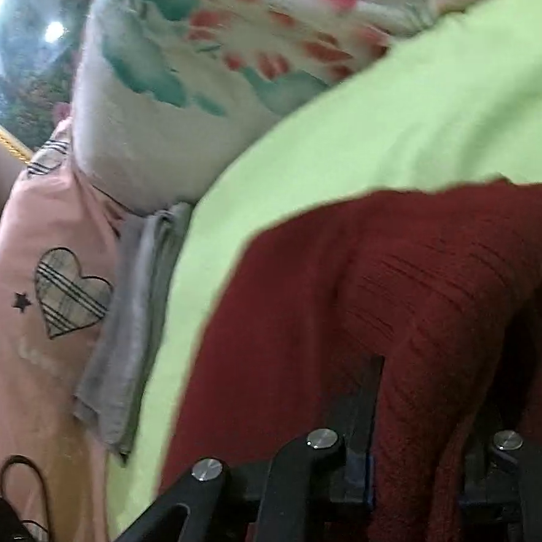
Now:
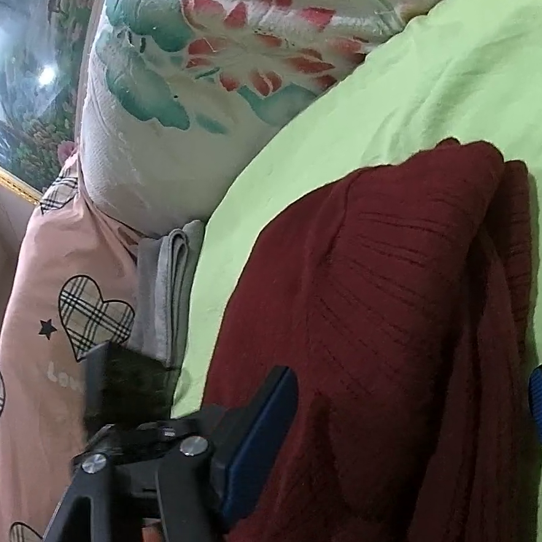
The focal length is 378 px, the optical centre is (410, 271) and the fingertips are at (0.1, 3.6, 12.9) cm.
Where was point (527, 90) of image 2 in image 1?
out of view
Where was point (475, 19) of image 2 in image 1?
[531, 30]
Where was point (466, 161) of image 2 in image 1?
[525, 210]
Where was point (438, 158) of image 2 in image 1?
[485, 198]
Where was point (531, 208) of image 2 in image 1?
out of view
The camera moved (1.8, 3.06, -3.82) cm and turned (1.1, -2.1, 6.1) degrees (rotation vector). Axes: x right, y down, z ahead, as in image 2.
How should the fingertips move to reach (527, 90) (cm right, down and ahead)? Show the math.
Same point in image 1: out of view, so can't triangulate
Depth by eye ≈ 18.0 cm
Right of the camera ≈ 6.3 cm
Down from the camera ≈ -9.8 cm
From the fingertips = (right, down, depth) − fingertips = (6.3, -9.8, 18.0) − (0.1, 3.6, 12.9) = (6.2, -13.4, 5.1) cm
Between the fingers? no
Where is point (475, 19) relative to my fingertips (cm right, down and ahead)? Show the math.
Same point in image 1: (531, 30)
Lens distortion: too large to triangulate
Depth by eye ≈ 23.0 cm
Right of the camera ≈ 4.7 cm
Down from the camera ≈ -18.6 cm
From the fingertips = (right, down, depth) − fingertips = (4.7, -18.6, 23.0) − (0.1, 3.6, 12.9) = (4.6, -22.2, 10.1) cm
Between the fingers? no
